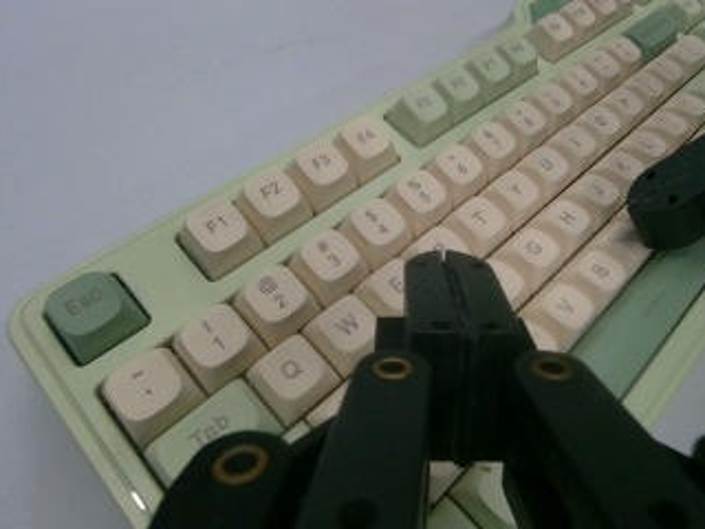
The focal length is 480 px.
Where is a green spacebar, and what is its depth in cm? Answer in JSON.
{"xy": [617, 347], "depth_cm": 13.8}
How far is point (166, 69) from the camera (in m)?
0.229
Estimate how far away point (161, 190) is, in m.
0.188
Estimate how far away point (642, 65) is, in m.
0.217
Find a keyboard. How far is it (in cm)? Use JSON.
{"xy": [194, 340], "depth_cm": 11.9}
